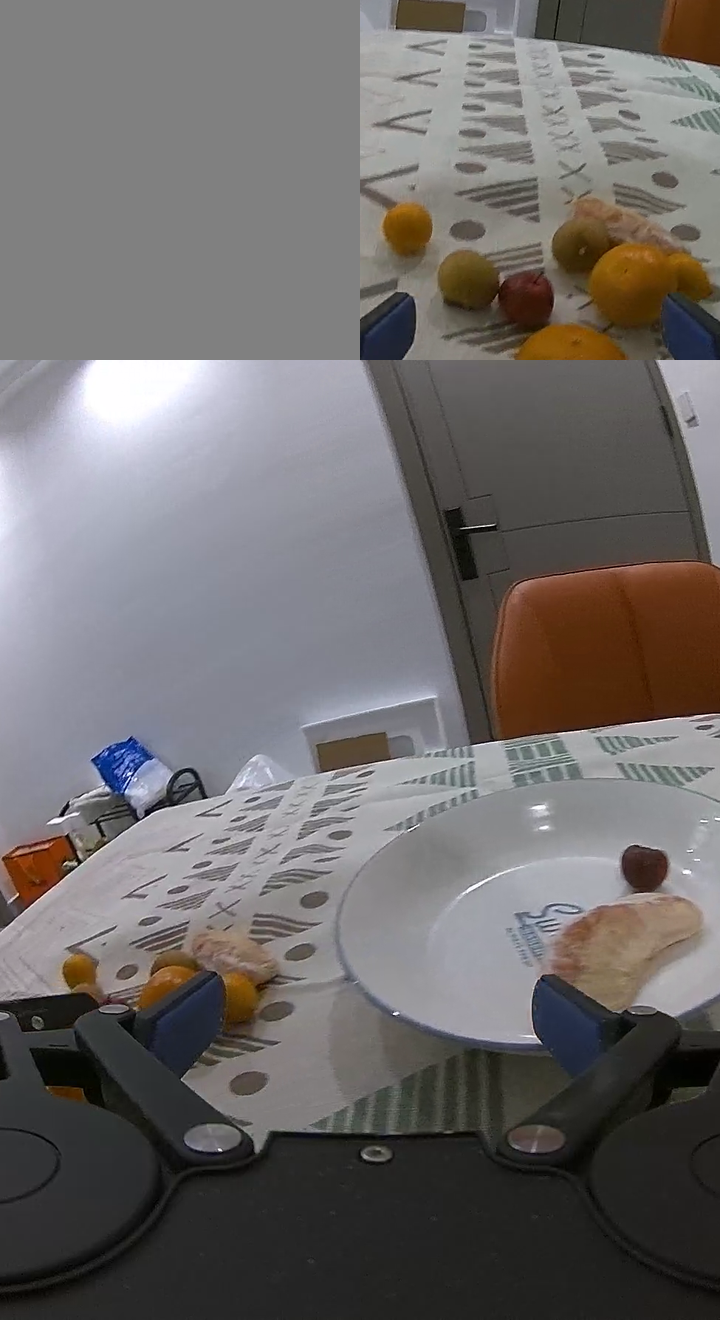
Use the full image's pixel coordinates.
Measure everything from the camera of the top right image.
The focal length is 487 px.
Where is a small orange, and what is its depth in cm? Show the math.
Position in the image: (406, 228)
Edge pixels: (406, 202), (406, 257)
Apparent size = 257 - 202 = 55 px
Physical size ≈ 2.7 cm
Depth = focal length × physical size / apparent size = 487 × 2.7 / 55 = 23.9 cm
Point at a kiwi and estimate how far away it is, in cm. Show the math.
Position in the image: (469, 278)
Edge pixels: (437, 271), (498, 289)
Apparent size = √((498 - 437)² + (289 - 271)²) = 64 px
Physical size ≈ 2.8 cm
Depth = focal length × physical size / apparent size = 487 × 2.8 / 64 = 21.3 cm
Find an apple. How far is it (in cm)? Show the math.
Position in the image: (526, 300)
Edge pixels: (499, 306), (553, 295)
Apparent size = √((553 - 499)² + (306 - 295)²) = 55 px
Physical size ≈ 2.4 cm
Depth = focal length × physical size / apparent size = 487 × 2.4 / 55 = 21.3 cm
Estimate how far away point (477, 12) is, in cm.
163.0
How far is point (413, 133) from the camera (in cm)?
32.3
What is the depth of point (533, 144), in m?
0.326
